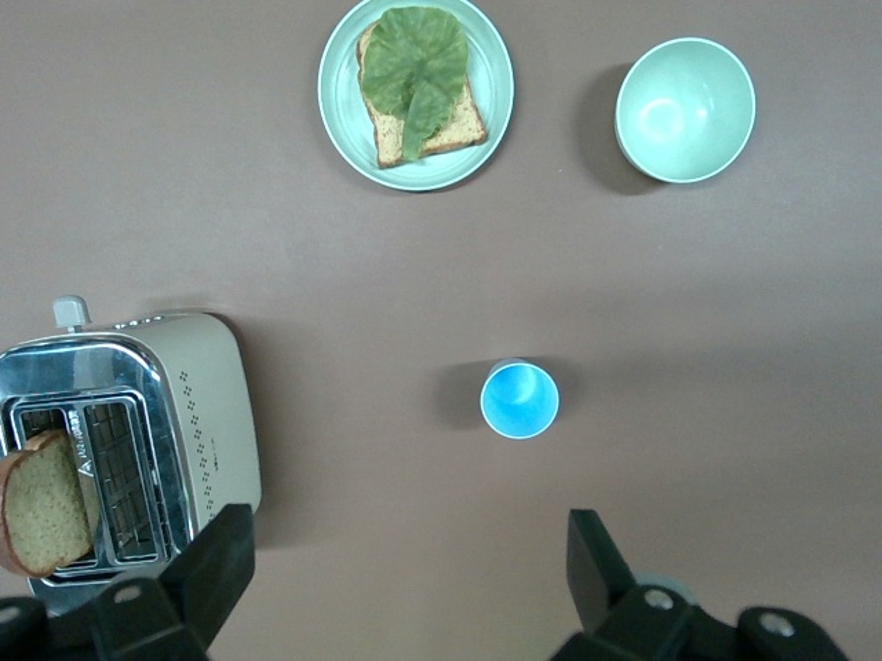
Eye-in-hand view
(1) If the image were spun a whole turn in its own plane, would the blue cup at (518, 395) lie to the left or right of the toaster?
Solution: Right.
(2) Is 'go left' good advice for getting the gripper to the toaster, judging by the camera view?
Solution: Yes.
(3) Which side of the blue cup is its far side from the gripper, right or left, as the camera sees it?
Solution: Right.
